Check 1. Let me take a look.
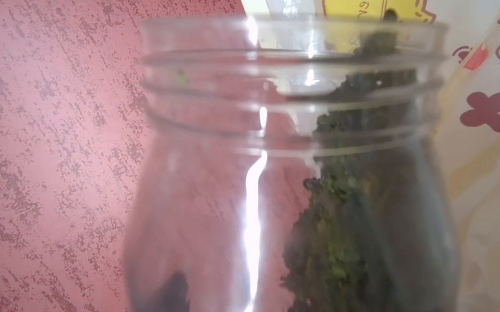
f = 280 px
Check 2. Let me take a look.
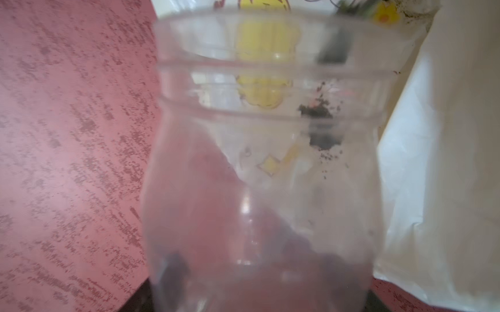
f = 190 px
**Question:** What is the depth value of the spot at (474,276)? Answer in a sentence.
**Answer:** Relative to the camera, the spot at (474,276) sits at a depth of 7.2 cm.

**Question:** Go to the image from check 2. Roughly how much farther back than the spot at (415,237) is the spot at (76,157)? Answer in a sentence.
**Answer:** The range offset of the spot at (76,157) beyond the spot at (415,237) is 24.5 cm.

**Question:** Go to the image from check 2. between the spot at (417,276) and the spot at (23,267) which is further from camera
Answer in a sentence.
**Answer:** Depth comparison of the spot at (417,276) and the spot at (23,267): the farther is the spot at (23,267).

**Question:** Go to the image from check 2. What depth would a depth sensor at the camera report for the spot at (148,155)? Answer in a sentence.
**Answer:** The depth at the spot at (148,155) is 40.2 cm.

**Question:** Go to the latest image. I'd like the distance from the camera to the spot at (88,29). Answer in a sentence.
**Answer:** The z-distance from the camera to the spot at (88,29) is 30.8 cm.

